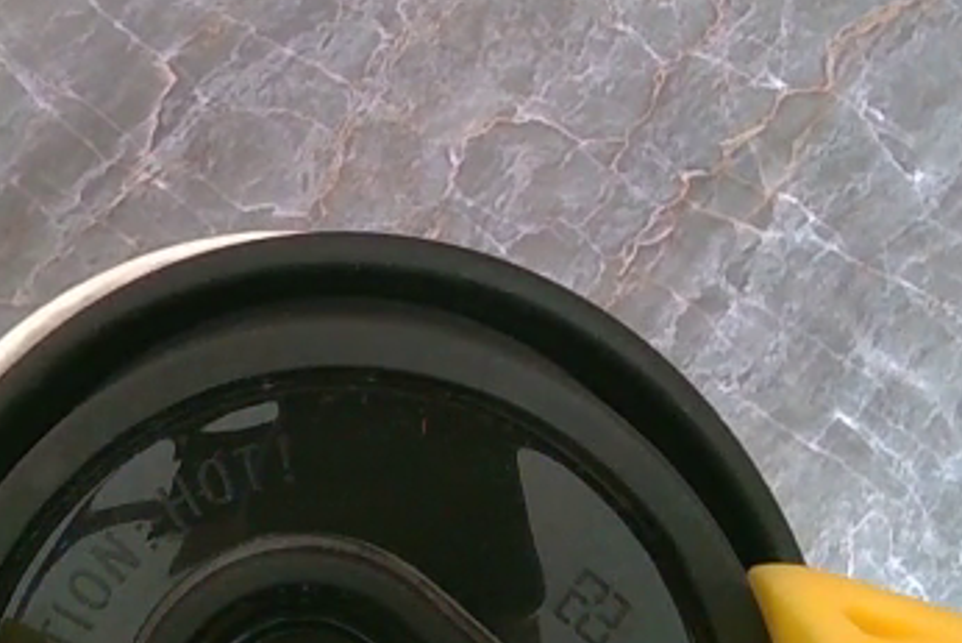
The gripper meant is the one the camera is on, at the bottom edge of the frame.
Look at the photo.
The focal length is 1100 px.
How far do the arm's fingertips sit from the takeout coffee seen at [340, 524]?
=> 1.2cm.
